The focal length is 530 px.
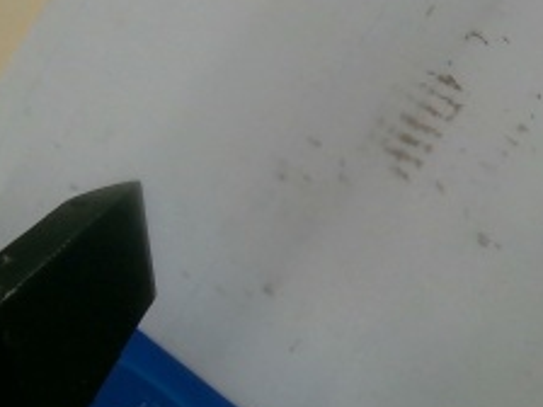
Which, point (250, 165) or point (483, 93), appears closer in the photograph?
point (483, 93)

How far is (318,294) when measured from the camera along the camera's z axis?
1.148ft

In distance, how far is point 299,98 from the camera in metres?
0.347

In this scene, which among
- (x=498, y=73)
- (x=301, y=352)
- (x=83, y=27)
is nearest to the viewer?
(x=498, y=73)

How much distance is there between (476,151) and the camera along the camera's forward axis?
1.057 feet

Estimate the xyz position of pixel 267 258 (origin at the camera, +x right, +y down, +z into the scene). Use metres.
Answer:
(-0.001, 0.036, 0.357)

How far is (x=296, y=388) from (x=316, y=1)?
258mm

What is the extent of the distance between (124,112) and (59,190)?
0.073m

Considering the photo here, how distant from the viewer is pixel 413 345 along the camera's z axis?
1.107 ft

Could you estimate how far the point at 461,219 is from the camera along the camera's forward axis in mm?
326

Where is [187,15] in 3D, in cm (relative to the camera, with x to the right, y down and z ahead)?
(-5.6, -12.8, 36.2)

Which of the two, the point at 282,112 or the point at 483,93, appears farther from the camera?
the point at 282,112

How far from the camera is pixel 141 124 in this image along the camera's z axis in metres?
0.373

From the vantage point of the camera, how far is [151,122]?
371 mm

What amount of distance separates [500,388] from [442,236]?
0.345 ft

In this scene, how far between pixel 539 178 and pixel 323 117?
14.3 centimetres

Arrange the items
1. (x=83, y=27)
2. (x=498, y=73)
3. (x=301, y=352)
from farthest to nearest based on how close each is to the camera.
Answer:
(x=83, y=27), (x=301, y=352), (x=498, y=73)

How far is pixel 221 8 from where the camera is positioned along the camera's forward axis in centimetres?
35.6

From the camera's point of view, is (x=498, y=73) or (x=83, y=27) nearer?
(x=498, y=73)

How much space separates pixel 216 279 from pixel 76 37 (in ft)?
0.642

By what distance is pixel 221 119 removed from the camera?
1.180 feet

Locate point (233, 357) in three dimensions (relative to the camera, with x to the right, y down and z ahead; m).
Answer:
(-0.024, 0.104, 0.365)

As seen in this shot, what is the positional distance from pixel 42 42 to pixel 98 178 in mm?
104
